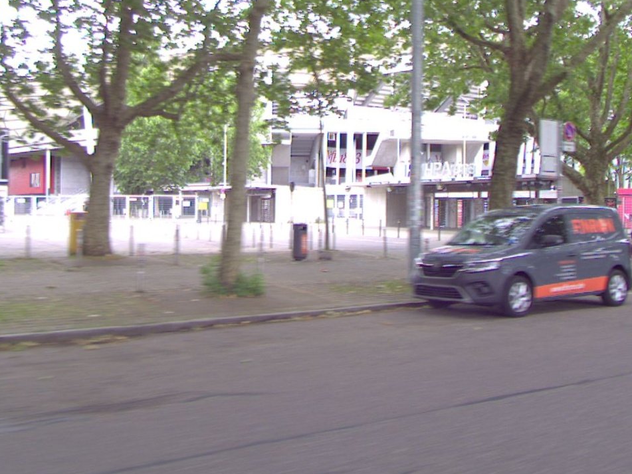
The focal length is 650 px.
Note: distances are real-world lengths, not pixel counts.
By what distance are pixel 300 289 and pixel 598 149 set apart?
72.2 feet

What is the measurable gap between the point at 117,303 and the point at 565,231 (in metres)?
7.70

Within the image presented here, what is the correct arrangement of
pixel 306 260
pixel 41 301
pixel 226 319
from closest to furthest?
pixel 226 319, pixel 41 301, pixel 306 260

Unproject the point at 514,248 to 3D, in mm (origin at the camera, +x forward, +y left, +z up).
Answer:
(10790, -3164, -178)

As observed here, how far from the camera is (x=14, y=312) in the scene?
9.39m

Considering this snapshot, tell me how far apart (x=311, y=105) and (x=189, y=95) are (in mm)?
5904

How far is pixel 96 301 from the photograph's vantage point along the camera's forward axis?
10600 millimetres

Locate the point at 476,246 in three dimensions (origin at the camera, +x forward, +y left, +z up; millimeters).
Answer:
(10583, -2513, -141)

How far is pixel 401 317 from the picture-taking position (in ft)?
33.0

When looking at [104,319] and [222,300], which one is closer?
[104,319]

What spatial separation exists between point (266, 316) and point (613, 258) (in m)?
6.56

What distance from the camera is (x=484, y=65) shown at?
29.4 meters

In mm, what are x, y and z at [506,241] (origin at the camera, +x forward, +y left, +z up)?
(10745, -3011, -62)

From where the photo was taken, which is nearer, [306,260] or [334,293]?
[334,293]

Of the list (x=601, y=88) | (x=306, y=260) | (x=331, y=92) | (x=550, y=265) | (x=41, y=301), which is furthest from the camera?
(x=601, y=88)

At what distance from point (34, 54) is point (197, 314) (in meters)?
14.3

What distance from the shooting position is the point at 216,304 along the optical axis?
10619mm

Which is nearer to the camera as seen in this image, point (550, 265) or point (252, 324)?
point (252, 324)

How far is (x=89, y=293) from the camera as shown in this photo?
37.5 ft

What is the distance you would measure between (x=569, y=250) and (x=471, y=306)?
1.88 m

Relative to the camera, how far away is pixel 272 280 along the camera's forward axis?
13.8 metres

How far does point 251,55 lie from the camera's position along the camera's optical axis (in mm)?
11806

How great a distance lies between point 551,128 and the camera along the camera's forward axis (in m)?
15.3
